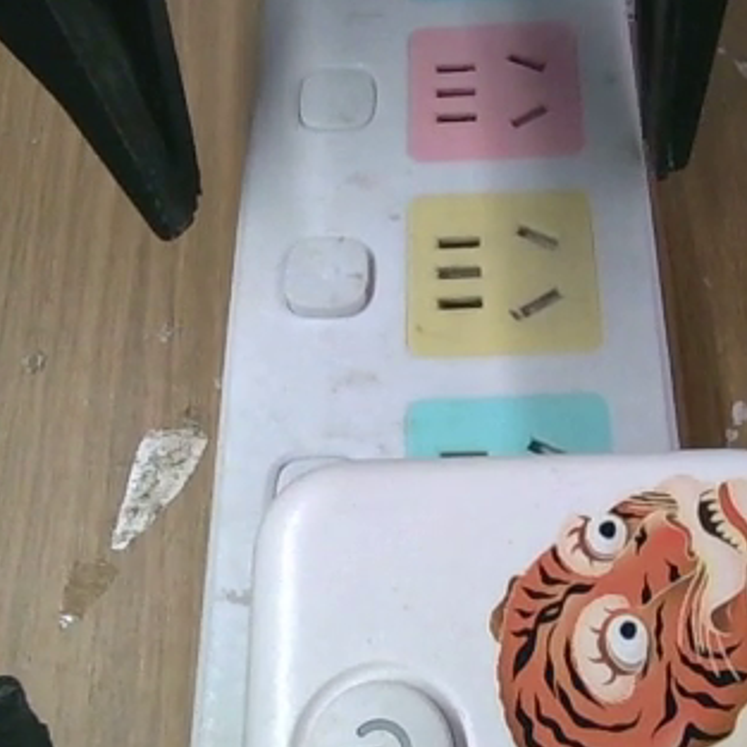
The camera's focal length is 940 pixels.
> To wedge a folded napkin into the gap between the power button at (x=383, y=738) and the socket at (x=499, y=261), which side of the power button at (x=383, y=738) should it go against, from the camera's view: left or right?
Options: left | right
right
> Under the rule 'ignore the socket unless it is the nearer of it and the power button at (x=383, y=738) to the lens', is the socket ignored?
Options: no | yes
yes
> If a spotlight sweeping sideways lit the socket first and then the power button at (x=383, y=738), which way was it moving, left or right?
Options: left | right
left
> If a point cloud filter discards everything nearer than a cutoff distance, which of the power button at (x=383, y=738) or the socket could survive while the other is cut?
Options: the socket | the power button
the socket
